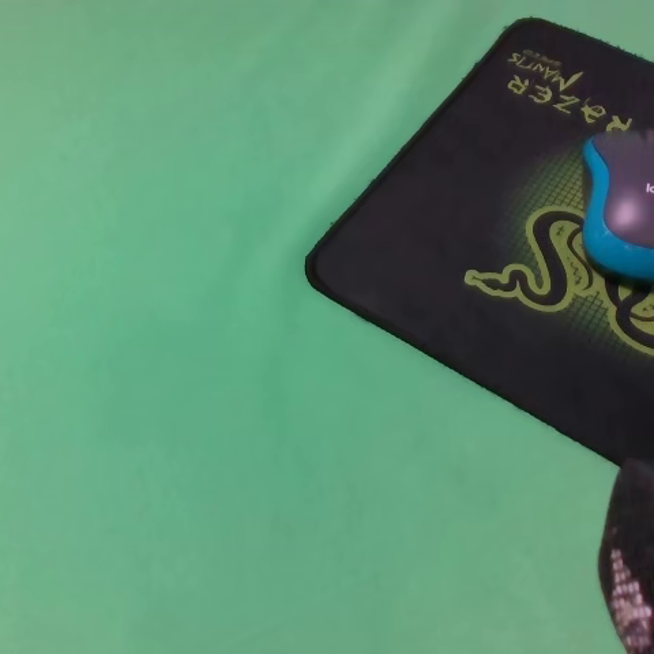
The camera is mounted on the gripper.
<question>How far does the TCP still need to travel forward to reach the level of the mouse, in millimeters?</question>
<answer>approx. 317mm</answer>
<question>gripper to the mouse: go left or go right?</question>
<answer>right</answer>
